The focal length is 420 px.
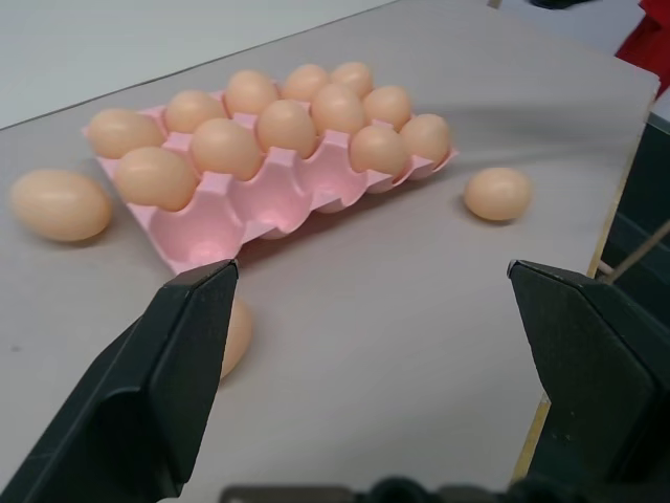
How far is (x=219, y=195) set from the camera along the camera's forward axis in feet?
0.748

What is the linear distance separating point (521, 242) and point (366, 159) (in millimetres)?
123

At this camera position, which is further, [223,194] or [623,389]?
[223,194]

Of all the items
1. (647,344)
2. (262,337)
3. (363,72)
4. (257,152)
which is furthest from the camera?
(363,72)

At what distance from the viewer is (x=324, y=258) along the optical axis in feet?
0.819

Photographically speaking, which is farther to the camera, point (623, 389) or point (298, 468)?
point (298, 468)

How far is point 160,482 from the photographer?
6.6 centimetres

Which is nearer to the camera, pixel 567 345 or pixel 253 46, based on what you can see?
pixel 567 345

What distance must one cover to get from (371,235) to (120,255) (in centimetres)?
14.9

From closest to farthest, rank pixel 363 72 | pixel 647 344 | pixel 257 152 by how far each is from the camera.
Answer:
pixel 647 344 → pixel 257 152 → pixel 363 72

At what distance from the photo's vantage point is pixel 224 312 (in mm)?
92

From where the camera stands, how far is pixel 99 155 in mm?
238

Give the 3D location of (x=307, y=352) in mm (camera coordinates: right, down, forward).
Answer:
(-14, 49, 203)

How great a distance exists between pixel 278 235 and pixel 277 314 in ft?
0.147

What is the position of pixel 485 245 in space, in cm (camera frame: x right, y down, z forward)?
(10.1, -0.5, 27.8)

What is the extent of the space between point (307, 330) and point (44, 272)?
13.9 centimetres

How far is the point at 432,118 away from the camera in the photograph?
30.2 centimetres

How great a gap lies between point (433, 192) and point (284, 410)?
0.197 m

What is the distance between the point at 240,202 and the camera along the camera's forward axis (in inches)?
9.33

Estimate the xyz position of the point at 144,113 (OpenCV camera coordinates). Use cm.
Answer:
(-12.1, -8.9, 25.9)

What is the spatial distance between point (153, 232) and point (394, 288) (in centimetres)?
13.5

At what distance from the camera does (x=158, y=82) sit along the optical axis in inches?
13.77

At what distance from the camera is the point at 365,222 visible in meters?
0.277
